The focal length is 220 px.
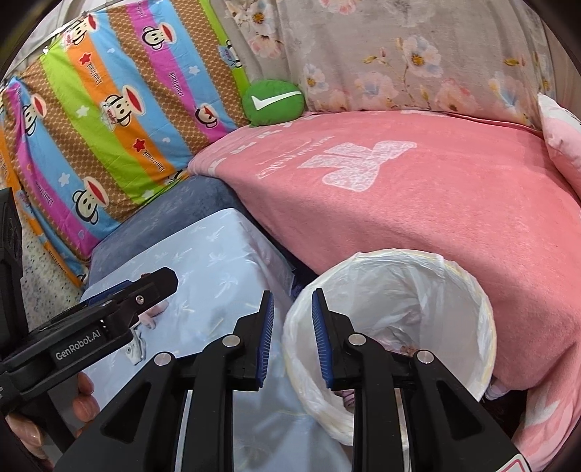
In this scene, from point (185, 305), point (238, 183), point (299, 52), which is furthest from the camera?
point (299, 52)

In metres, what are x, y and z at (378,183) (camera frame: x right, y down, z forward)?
(0.158, -0.112, 0.379)

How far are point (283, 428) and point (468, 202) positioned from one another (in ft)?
1.306

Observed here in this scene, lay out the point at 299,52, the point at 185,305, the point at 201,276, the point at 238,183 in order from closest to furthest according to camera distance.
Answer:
the point at 185,305, the point at 201,276, the point at 238,183, the point at 299,52

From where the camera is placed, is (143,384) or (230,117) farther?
(230,117)

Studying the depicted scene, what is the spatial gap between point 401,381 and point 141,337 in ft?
1.373

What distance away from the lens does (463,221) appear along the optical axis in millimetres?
252

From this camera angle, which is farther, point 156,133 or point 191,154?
point 191,154

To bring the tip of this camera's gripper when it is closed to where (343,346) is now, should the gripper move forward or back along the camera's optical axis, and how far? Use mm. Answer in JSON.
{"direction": "back", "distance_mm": 49}

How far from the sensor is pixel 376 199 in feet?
1.132

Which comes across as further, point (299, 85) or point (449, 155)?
point (299, 85)

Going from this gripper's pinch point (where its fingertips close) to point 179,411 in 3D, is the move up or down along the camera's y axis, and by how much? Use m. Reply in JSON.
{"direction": "down", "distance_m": 0.024}

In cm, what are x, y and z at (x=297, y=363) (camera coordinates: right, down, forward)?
(0.6, 12.1, 20.7)

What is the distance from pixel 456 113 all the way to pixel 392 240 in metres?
0.708

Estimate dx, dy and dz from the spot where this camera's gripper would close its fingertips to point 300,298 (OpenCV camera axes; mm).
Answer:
(10, 31, 144)

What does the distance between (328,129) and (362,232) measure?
53.6 centimetres

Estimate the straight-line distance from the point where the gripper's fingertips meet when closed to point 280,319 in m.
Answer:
0.178

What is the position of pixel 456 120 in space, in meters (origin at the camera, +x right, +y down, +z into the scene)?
(0.557, -0.420, 0.521)

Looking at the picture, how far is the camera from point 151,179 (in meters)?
0.916

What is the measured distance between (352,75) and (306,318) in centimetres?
99.7

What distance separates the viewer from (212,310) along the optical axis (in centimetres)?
32.4

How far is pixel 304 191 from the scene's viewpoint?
44.6cm

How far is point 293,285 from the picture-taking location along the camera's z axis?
0.609 meters

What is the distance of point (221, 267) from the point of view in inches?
15.72

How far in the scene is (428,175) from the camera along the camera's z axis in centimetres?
35.4

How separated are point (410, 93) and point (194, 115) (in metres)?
1.006

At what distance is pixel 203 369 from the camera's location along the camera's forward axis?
0.064 metres
